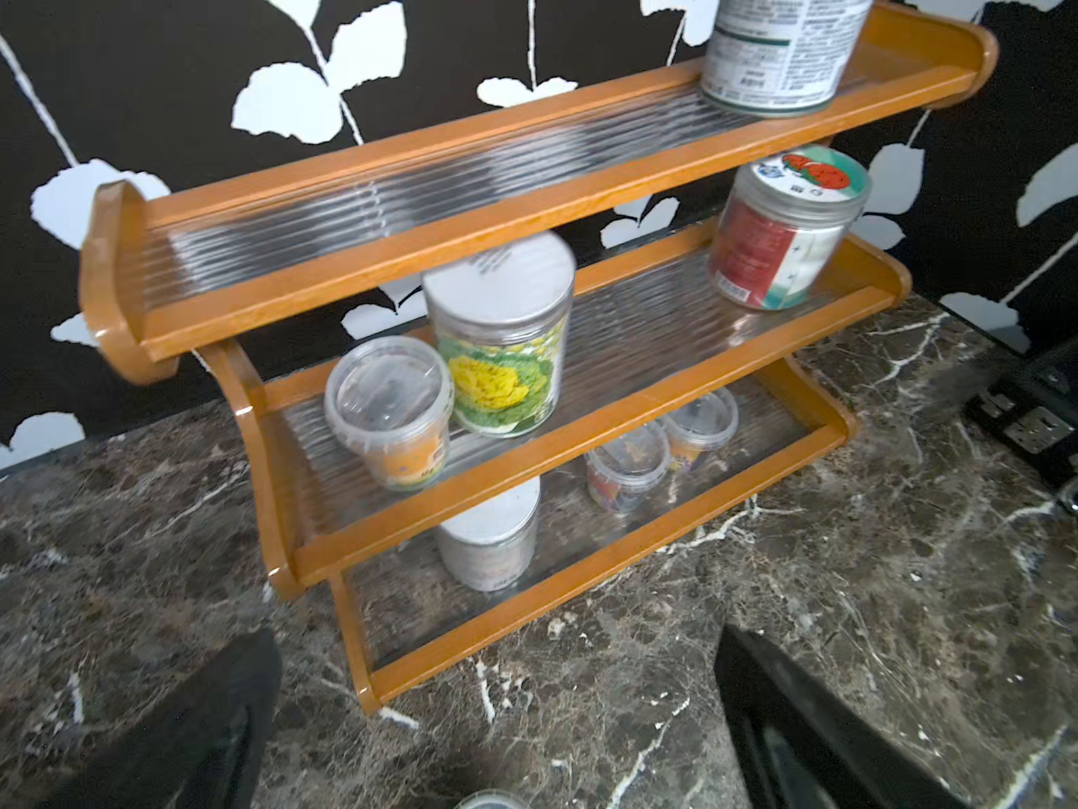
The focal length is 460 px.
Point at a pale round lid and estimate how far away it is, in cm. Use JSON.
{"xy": [494, 519], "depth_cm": 30.5}
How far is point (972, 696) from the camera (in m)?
0.334
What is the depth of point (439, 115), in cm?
46.7
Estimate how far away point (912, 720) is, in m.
0.327
